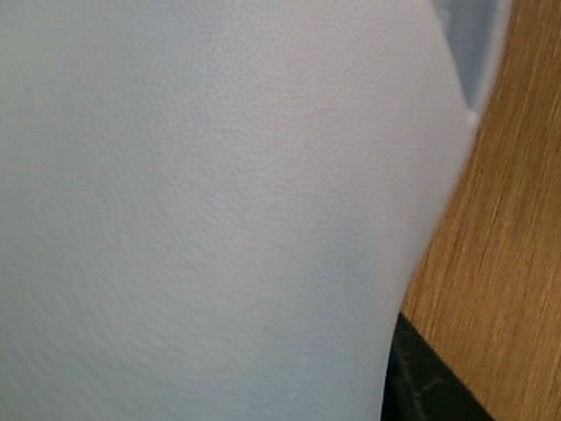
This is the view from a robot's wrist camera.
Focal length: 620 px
How much distance separates the camera from the spot at column 440, row 279 in m?
0.146m
Estimate depth: the spot at column 267, row 162. Give it in m.
0.065m
is the spot at column 66, row 161 closer than 0.078m to the camera
Answer yes or no.
Yes
Which is nearer in depth, the spot at column 529, row 24 or the spot at column 356, row 225?
The spot at column 356, row 225
Estimate how far from the lens the spot at column 357, row 211 is. Give it in m.
0.073m
Is the spot at column 253, row 67 less than 0.1m away from where the picture was taken? Answer yes or no.
Yes
